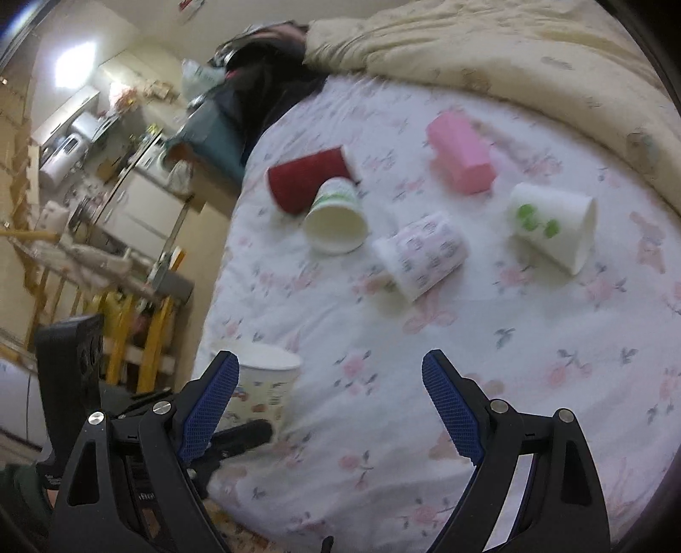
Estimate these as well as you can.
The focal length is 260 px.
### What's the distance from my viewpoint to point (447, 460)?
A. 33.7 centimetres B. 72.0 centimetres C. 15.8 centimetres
C

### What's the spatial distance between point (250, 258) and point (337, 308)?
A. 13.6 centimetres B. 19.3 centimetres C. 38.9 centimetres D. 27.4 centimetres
B

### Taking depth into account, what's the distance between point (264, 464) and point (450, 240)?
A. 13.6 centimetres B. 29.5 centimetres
B

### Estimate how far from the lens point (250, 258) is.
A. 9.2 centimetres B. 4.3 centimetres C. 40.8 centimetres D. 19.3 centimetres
C

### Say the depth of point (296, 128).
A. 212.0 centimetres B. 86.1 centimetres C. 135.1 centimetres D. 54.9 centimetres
D

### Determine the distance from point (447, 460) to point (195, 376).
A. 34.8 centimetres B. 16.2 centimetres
A

